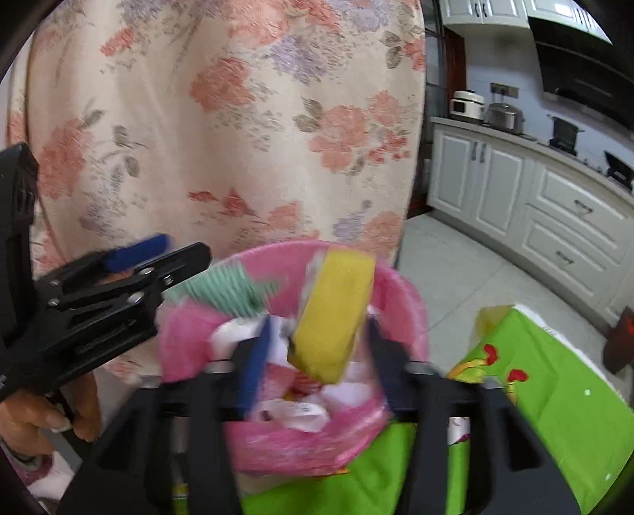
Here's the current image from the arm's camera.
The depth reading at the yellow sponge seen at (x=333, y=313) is 4.6 in.
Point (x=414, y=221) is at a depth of 68.8 in.
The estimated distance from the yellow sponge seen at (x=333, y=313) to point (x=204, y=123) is 10.4 in.
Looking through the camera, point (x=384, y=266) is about 9.6 in away.
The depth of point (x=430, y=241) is 59.9 in.
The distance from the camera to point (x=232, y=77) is 8.0 in.
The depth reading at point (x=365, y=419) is 4.9 in.
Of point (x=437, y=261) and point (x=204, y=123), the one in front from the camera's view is point (x=204, y=123).
